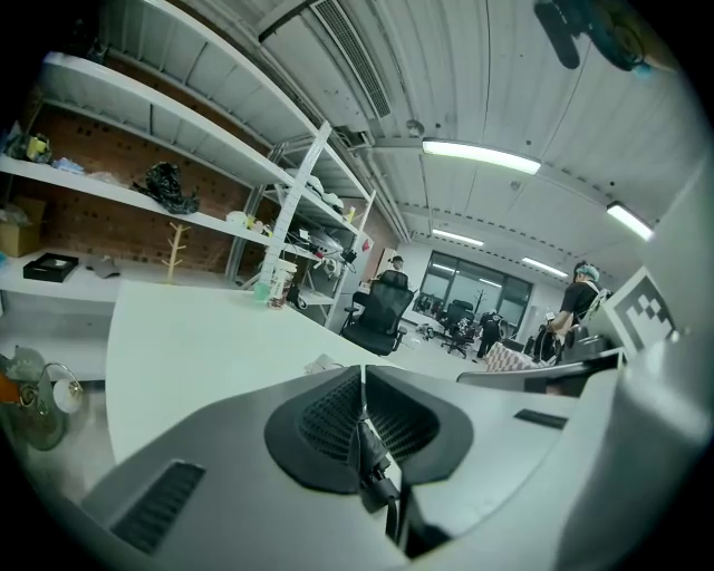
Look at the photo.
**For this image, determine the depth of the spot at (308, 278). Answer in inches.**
roughly 83.3in

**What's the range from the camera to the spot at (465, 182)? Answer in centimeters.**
roughly 212.6cm

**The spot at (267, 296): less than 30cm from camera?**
no

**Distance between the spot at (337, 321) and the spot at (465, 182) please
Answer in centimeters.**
roughly 284.0cm

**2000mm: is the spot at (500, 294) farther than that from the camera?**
yes

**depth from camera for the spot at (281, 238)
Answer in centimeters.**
roughly 105.4cm

